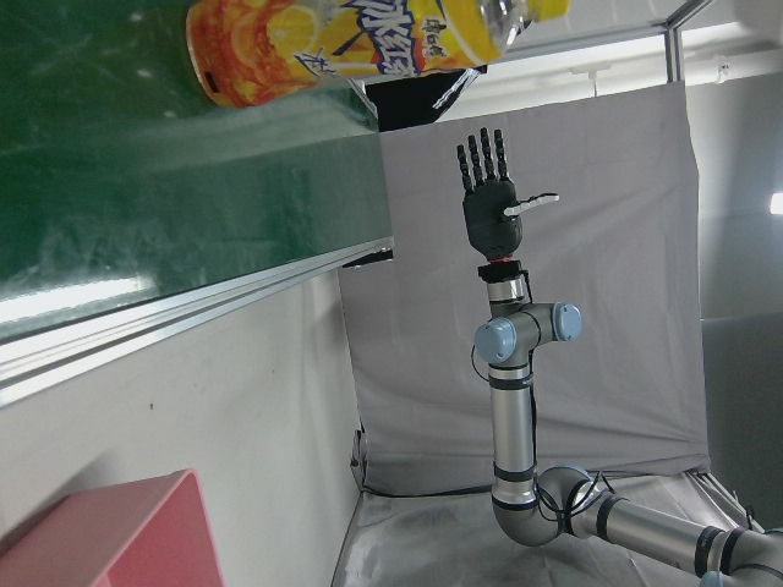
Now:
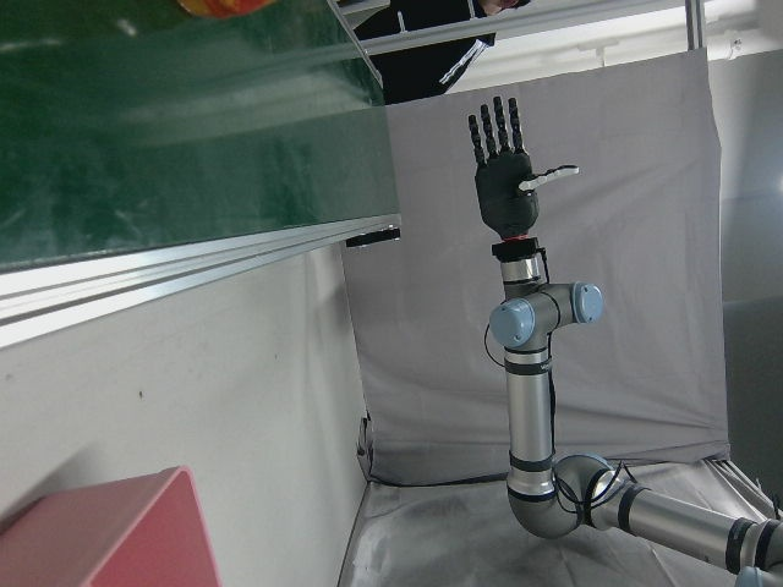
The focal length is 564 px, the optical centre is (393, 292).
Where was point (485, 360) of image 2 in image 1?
[473, 375]
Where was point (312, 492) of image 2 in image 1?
[306, 500]
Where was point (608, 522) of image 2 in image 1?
[588, 531]
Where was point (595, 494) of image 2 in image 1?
[574, 503]
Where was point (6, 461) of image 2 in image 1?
[39, 463]
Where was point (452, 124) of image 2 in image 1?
[443, 150]
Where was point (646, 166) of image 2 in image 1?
[628, 192]
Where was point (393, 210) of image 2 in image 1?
[386, 234]
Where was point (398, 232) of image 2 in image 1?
[391, 254]
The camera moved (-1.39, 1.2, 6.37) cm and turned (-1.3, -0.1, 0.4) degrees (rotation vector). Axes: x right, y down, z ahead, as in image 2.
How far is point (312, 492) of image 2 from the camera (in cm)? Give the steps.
Same point in image 1: (306, 500)
Lens distortion: small
With the camera's turn undone = (306, 500) rotated by (1.3, 0.1, -0.4) degrees = (309, 486)
Parallax in y = 486 - 492 = -6 px, too small to triangulate
Depth by eye ≈ 99.5 cm
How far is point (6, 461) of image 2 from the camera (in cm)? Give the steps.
Same point in image 1: (39, 463)
Lens distortion: small
With the camera's turn undone = (39, 463) rotated by (1.3, 0.1, -0.4) degrees = (44, 451)
Parallax in x = 44 - 6 = 38 px
Pixels from centre = 44 - 393 = -349 px
Depth = (focal length · move right - pixels from centre · move ahead) / parallax = (564 · (-1.39) - (-349) · 6.37) / 38 = (-783.96 - (-2223.13)) / 38 = 1439.17 / 38 = 37.9 cm
